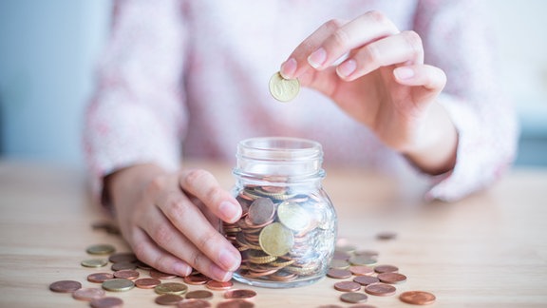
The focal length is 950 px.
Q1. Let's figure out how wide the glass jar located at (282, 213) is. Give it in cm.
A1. 6.7 centimeters.

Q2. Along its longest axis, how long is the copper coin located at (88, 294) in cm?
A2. 1.9 centimeters.

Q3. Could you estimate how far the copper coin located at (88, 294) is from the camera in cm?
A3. 55.3 centimeters.

